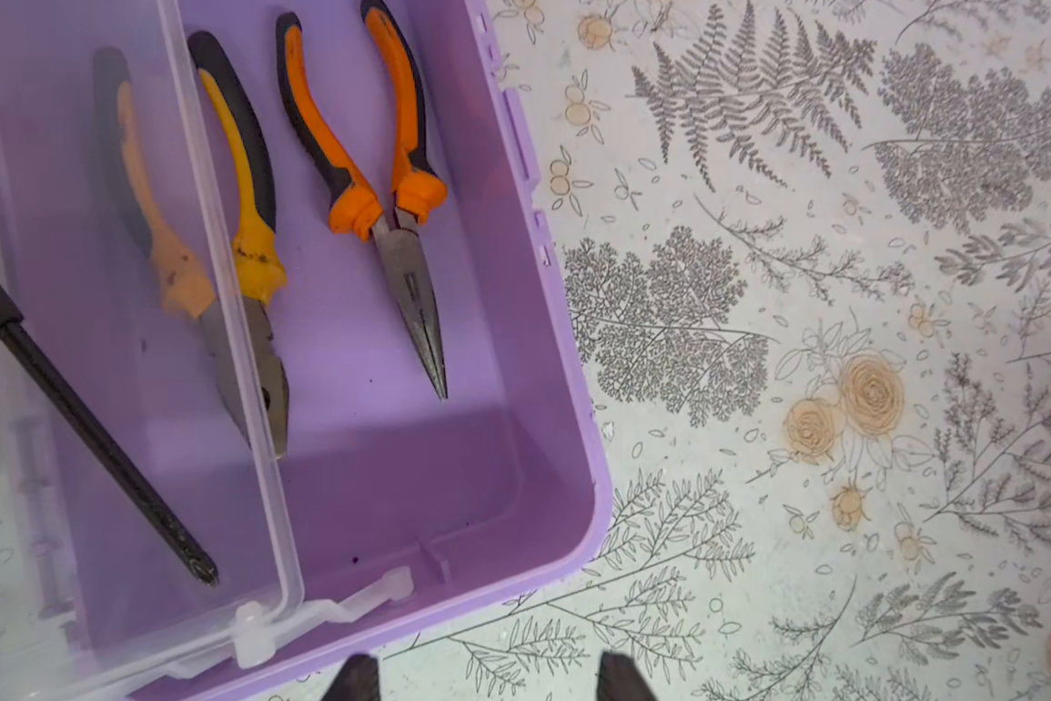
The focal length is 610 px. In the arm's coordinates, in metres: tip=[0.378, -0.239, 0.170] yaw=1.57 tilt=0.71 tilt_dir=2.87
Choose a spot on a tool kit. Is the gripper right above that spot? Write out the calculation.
Tool kit: at (418, 503)
Spot straight below the gripper: (412, 587)
Offset right in the image ≈ 0.008 m
Offset up in the image ≈ 0.021 m
Image right, in the arm's axes = (cos(yaw), sin(yaw)) = (cos(1.57), sin(1.57)) = (0.001, 1.000)
Image up, in the arm's axes = (-sin(yaw), cos(yaw)) = (-1.000, 0.001)
Move = offset right · image right + offset up · image up = 0.008 · (0.001, 1.000) + 0.021 · (-1.000, 0.001) = (-0.021, 0.008) m
Target = tip + move = (0.378, -0.239) + (-0.021, 0.008) = (0.357, -0.231) m
Length of the move = √((-0.021)² + 0.008²) = 0.022 m
Lined up (within 0.02 m)? 0.022 ≥ 0.02, so no
